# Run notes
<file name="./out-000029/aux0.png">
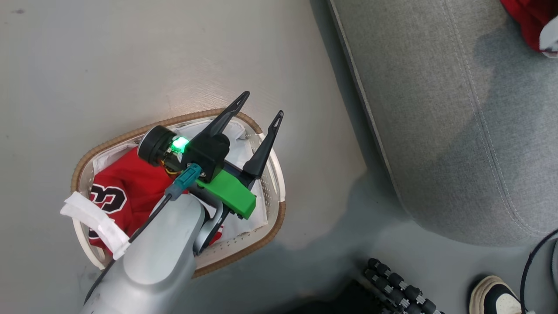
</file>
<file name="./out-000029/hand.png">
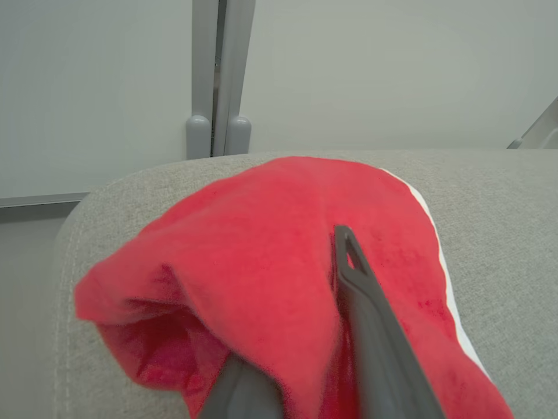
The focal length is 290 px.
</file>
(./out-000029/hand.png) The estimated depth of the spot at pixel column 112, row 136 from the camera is 47.4cm.
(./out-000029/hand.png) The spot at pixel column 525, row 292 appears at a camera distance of 19.2cm.
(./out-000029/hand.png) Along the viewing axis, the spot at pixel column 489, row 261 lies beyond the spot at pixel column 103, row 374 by 6.4cm.
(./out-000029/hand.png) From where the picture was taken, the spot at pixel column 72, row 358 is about 15.4cm away.
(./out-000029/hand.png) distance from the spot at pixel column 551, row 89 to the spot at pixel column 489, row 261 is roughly 89.2cm
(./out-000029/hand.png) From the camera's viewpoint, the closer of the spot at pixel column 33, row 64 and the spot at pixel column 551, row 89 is the spot at pixel column 33, row 64.
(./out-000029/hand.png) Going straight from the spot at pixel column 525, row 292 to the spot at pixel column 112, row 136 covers 55.6cm.
